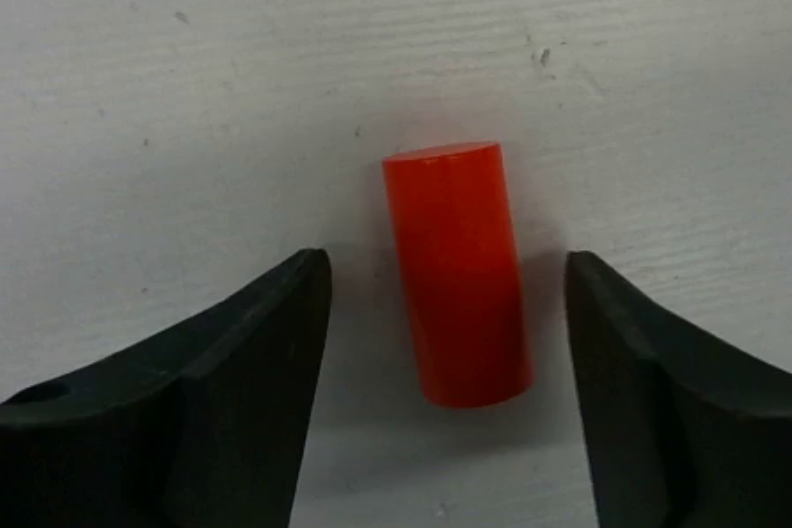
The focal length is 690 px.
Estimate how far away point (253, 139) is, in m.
0.154
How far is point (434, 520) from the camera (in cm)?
16.9
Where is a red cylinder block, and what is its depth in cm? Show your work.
Pixel: (459, 280)
Endpoints: (404, 285), (519, 267)
Apparent span = sqrt((519 - 404)**2 + (285 - 267)**2) = 116 px
Real span ~ 2.5 cm
Depth = focal length * real span / apparent span = 690 * 2.5 / 116 = 14.9 cm
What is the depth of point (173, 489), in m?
0.076
